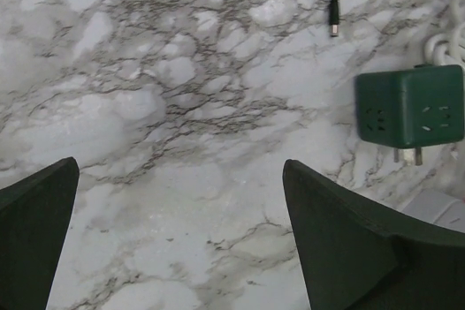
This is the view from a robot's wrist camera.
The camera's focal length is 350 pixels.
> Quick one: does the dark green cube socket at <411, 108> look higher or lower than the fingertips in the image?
The dark green cube socket at <411, 108> is higher in the image.
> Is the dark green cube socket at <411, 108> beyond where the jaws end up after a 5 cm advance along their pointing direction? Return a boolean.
true
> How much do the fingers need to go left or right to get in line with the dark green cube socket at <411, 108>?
That's 16.1 cm right.
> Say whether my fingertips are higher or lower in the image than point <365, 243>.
In the image, the fingertips appear higher than point <365, 243>.
